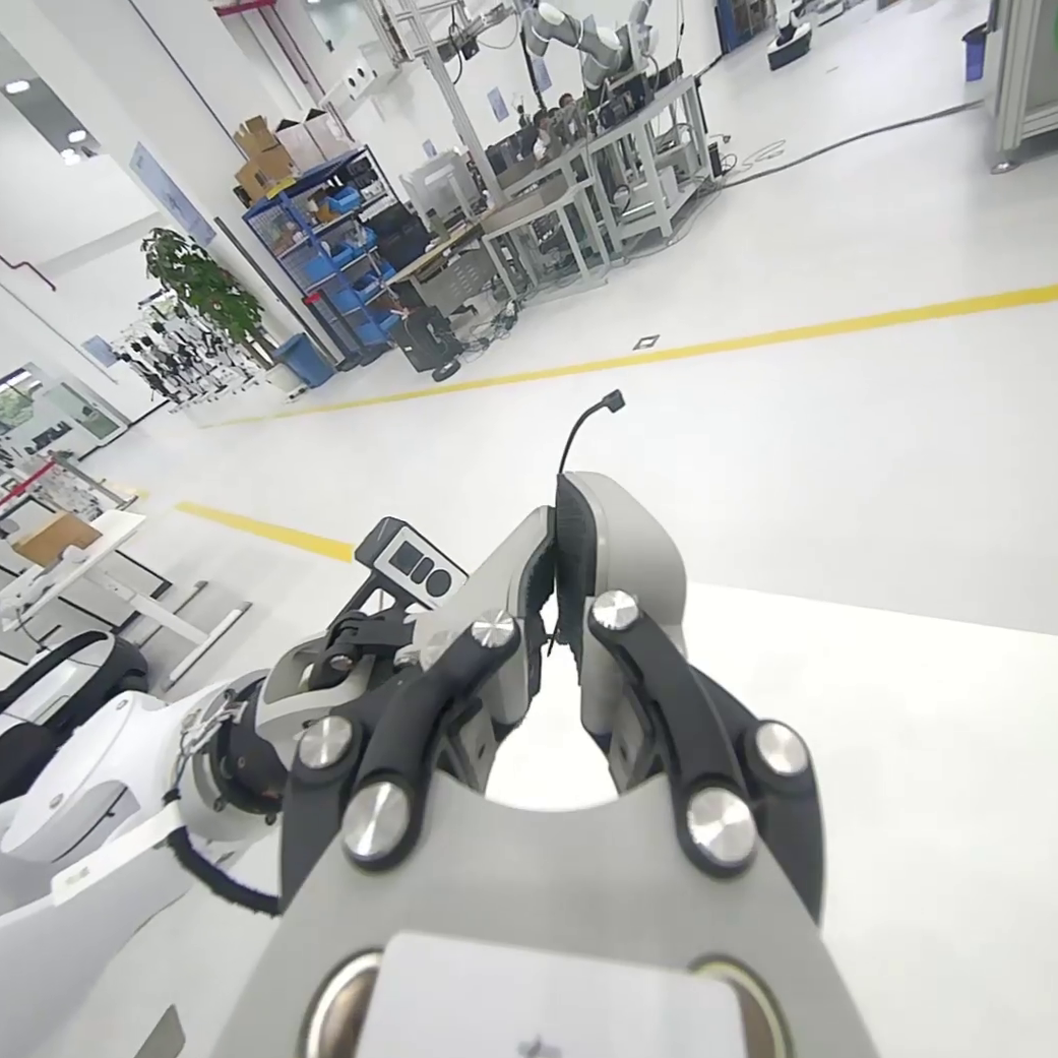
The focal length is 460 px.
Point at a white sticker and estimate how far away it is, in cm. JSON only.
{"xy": [453, 1004], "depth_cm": 4.5}
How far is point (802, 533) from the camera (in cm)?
126.5
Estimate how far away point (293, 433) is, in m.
4.288
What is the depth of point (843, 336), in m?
1.776
